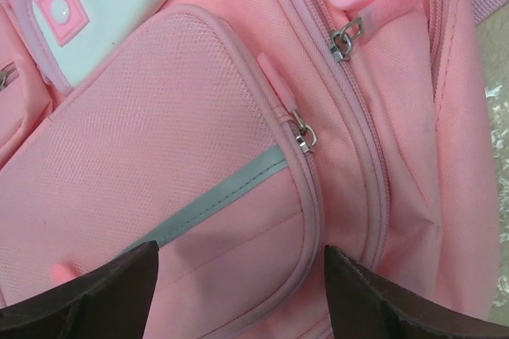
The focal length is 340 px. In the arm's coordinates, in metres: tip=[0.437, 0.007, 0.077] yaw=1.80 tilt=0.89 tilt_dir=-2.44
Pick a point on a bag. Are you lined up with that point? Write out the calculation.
Bag: pixel (242, 136)
Spot straight below the gripper: (240, 251)
Offset right in the image ≈ 0.003 m
Offset up in the image ≈ 0.049 m
Image right, in the arm's axes = (cos(yaw), sin(yaw)) = (cos(1.80), sin(1.80)) = (-0.227, 0.974)
Image up, in the arm's axes = (-sin(yaw), cos(yaw)) = (-0.974, -0.227)
Move = offset right × image right + offset up × image up = 0.003 × (-0.227, 0.974) + 0.049 × (-0.974, -0.227) = (-0.048, -0.008) m
New position = tip + move = (0.437, 0.007) + (-0.048, -0.008) = (0.389, -0.001) m
Length of the move = √((-0.048)² + (-0.008)²) = 0.049 m
Lined up (within 0.02 m)? 0.049 ≥ 0.02, so no
